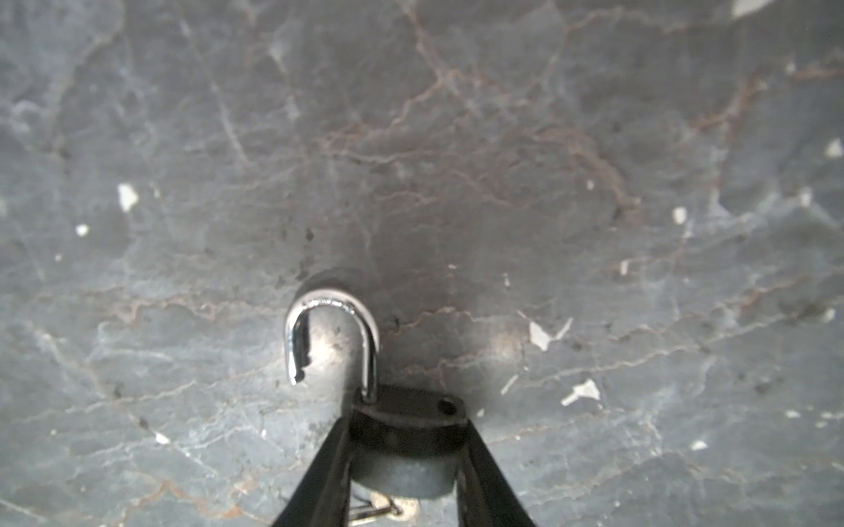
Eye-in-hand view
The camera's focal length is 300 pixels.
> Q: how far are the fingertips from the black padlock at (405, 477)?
13 mm
